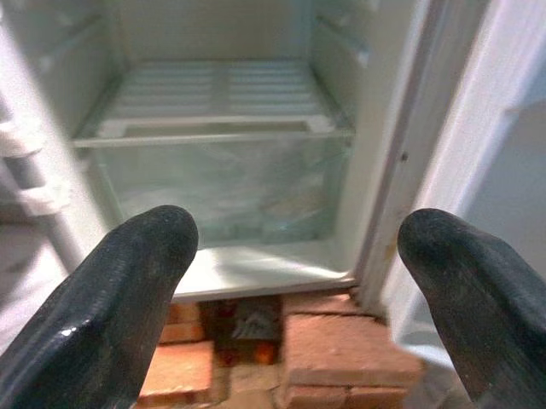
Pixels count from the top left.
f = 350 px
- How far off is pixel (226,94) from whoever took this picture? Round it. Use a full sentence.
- Pixel (226,94) is at a depth of 0.53 m.
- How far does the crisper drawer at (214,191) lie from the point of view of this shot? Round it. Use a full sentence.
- The estimated depth of the crisper drawer at (214,191) from the camera is 0.55 m.
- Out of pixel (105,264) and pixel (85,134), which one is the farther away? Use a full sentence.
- Between pixel (105,264) and pixel (85,134), the one lying at greater depth is pixel (85,134).
